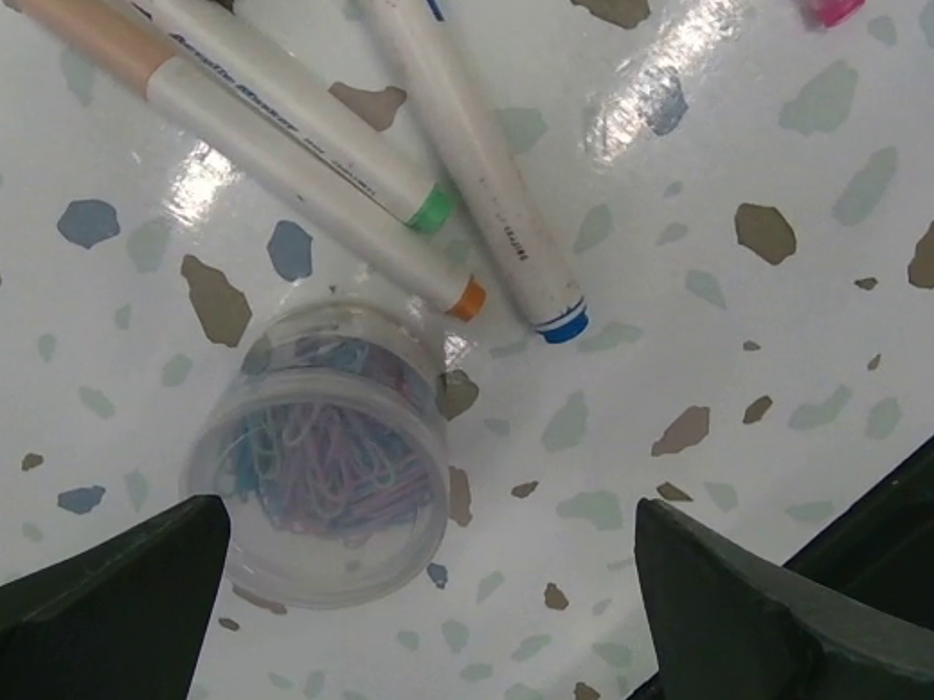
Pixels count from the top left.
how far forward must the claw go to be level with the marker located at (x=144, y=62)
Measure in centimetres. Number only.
7.9

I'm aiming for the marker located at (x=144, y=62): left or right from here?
left

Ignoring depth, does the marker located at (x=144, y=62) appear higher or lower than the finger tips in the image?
higher

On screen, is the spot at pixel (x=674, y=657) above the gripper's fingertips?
no

